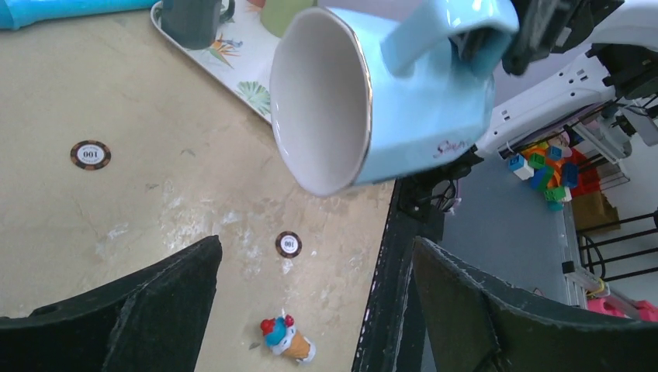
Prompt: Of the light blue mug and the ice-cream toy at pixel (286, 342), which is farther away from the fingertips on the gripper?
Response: The ice-cream toy

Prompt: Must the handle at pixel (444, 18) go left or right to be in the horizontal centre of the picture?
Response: Left

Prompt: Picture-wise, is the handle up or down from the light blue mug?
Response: Up

